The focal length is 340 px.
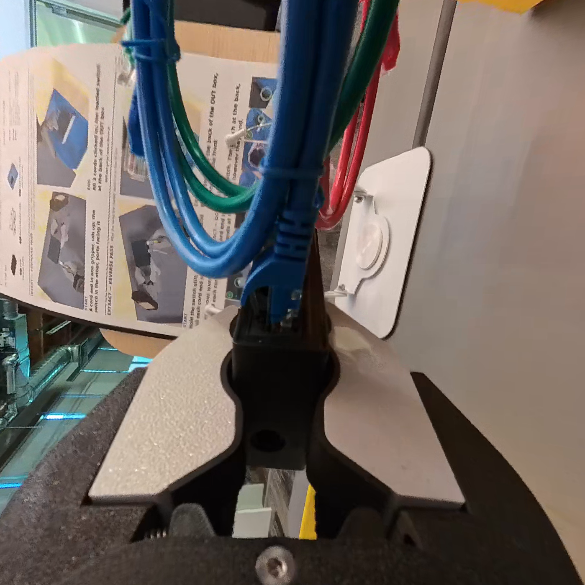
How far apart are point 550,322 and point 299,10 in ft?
0.883

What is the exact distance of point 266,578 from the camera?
1.77 inches

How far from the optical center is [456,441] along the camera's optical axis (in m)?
0.072

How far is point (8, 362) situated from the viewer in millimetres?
3418

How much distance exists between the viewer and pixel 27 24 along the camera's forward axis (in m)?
3.174

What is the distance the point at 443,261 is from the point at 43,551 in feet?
1.203

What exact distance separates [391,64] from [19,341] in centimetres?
484.1

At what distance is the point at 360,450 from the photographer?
0.224 feet

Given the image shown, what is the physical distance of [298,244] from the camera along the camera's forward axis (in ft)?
0.250

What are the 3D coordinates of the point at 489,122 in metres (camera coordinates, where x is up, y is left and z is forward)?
(0.147, -0.174, 0.329)

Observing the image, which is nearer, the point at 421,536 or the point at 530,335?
the point at 421,536

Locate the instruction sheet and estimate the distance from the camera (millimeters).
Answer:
(88, 191), 374 millimeters

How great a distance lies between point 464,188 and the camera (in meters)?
0.342

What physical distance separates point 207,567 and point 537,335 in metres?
0.282

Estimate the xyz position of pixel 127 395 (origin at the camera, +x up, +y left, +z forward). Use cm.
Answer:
(-2.6, 4.1, 8.0)

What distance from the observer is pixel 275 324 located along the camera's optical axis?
0.087m
